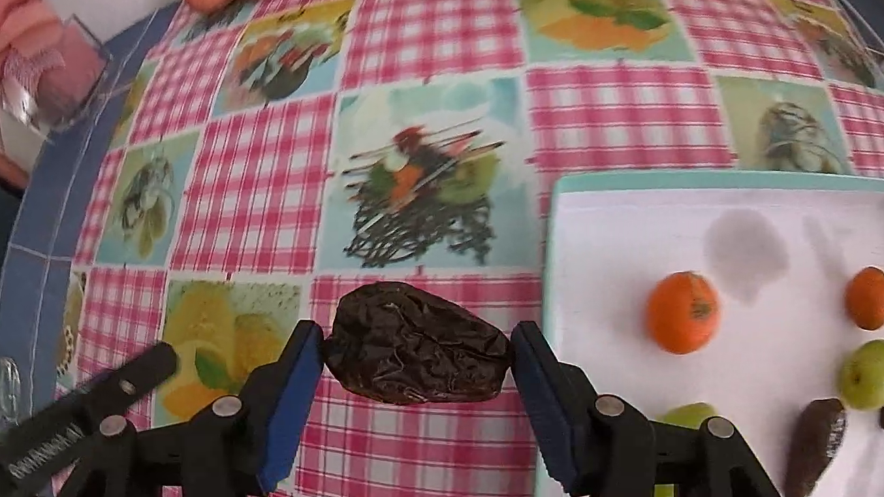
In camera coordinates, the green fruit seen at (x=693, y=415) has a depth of 11.7 cm.
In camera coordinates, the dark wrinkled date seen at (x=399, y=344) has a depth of 10.4 cm.
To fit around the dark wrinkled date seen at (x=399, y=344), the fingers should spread 3.3 cm.
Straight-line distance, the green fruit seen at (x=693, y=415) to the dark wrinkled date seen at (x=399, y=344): 12.2 cm.
